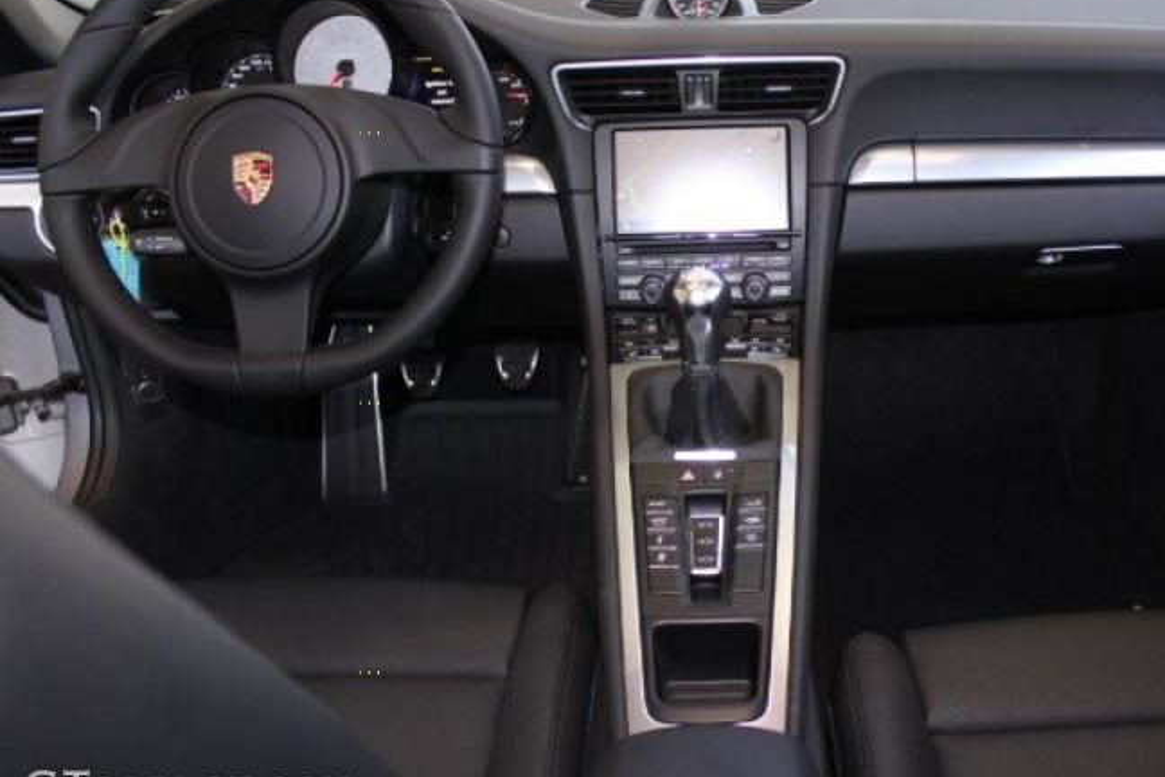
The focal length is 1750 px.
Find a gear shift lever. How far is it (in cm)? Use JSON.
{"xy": [702, 364], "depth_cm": 148.6}
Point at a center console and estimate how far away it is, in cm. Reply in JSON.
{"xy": [703, 412], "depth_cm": 150.1}
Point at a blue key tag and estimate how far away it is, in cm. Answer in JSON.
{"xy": [123, 256], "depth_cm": 148.6}
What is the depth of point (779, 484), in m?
1.52
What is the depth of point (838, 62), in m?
1.54
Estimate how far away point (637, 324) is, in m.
1.59
